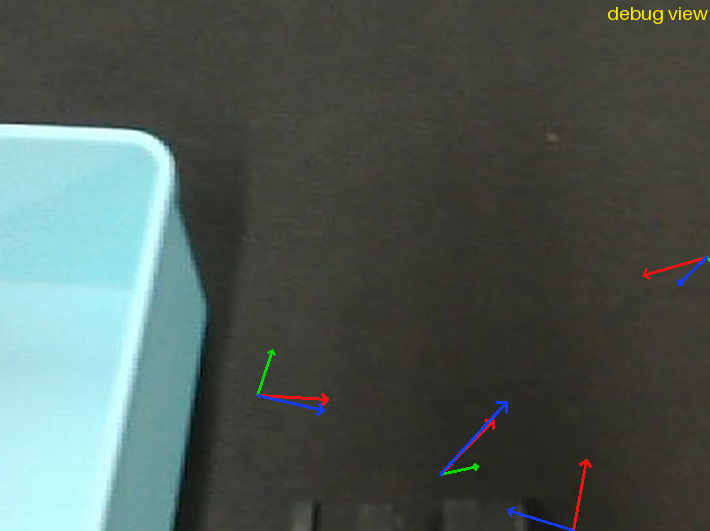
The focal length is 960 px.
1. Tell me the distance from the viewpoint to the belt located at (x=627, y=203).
37.6 centimetres
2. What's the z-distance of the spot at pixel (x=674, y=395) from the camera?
34.5 centimetres
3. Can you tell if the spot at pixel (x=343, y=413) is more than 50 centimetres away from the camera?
no
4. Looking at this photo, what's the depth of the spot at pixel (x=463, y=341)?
36.0 centimetres
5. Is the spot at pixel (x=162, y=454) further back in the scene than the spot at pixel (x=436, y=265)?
no
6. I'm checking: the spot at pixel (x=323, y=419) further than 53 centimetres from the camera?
no
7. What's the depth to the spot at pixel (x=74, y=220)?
33.9 centimetres
